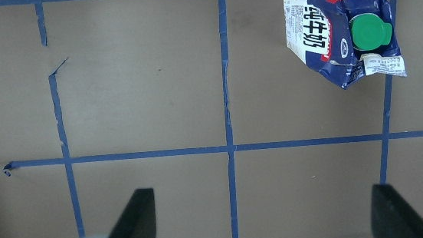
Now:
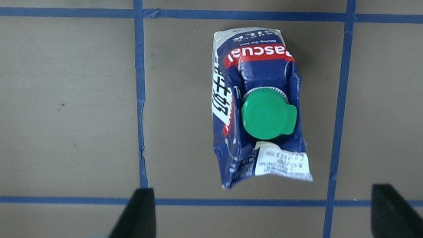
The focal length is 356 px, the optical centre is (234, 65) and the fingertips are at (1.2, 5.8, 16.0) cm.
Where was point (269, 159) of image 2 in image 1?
[373, 64]
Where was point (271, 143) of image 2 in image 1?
[373, 54]
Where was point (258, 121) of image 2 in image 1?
[364, 37]
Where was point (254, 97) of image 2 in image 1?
[359, 20]
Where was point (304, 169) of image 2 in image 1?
[401, 67]
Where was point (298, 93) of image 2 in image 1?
[390, 14]
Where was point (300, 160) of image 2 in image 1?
[397, 62]
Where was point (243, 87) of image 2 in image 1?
[349, 15]
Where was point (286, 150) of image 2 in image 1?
[386, 56]
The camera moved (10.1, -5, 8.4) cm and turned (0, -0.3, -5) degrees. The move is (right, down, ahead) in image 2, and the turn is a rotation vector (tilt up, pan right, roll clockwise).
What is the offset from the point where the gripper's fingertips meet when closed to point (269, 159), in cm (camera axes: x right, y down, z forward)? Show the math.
Same point in image 1: (373, 64)
Lens distortion: small
With the camera's turn undone = (373, 64) rotated by (0, 0.3, 5) degrees = (375, 76)
Shift in x = 375 - 269 = 106 px
Pixels from centre = 375 - 234 = 141 px
Depth = (focal length · move right - pixels from centre · move ahead) / shift = (356 · 10.1 - 141 · 8.4) / 106 = (3595.6 - 1184.4) / 106 = 2411.2 / 106 = 22.7 cm
Right of the camera = (x - centre x) · depth / focal length = (269 - 234) · 22.7 / 356 = 2.2 cm
Down from the camera = (y - centre y) · depth / focal length = (159 - 65) · 22.7 / 356 = 6.0 cm
Offset = (right, down, depth) - fingertips = (2.2, 6.0, 22.7) - (1.2, 5.8, 16.0) = (1.0, 0.2, 6.7) cm
Would the fingertips close on that exact spot? no
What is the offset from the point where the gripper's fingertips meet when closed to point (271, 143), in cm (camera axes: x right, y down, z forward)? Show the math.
Same point in image 1: (373, 54)
Lens distortion: small
With the camera's turn undone = (373, 54) rotated by (0, 0.3, 5) degrees = (376, 66)
Shift in x = 376 - 271 = 105 px
Pixels from centre = 376 - 234 = 142 px
Depth = (focal length · move right - pixels from centre · move ahead) / shift = (356 · 10.1 - 142 · 8.4) / 105 = (3595.6 - 1192.8) / 105 = 2402.8 / 105 = 22.9 cm
Right of the camera = (x - centre x) · depth / focal length = (271 - 234) · 22.9 / 356 = 2.4 cm
Down from the camera = (y - centre y) · depth / focal length = (143 - 65) · 22.9 / 356 = 5.0 cm
Offset = (right, down, depth) - fingertips = (2.4, 5.0, 22.9) - (1.2, 5.8, 16.0) = (1.2, -0.8, 6.9) cm
Would the fingertips close on that exact spot? no
